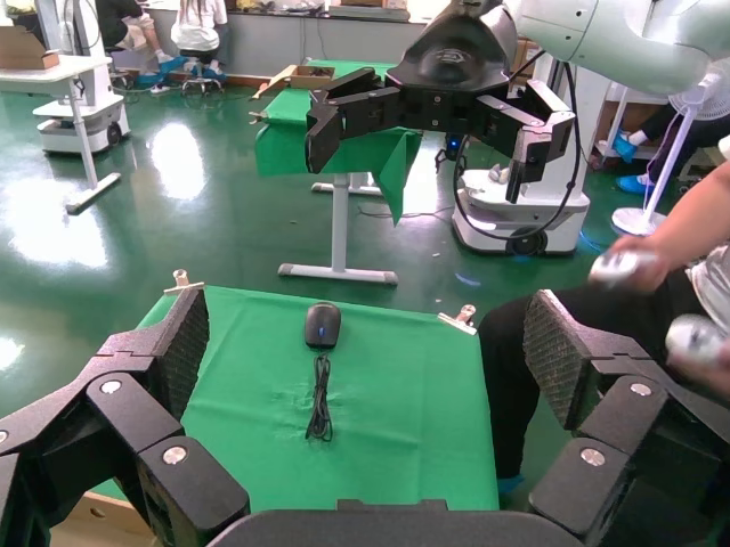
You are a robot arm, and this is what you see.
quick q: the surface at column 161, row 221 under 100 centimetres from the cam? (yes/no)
no
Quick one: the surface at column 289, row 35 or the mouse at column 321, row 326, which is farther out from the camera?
the surface at column 289, row 35
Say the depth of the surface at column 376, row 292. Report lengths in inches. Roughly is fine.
81 inches
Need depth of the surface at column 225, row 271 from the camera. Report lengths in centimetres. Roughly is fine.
218 centimetres
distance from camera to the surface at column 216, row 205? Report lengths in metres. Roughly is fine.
2.72 metres
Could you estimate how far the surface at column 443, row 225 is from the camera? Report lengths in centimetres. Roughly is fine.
264 centimetres
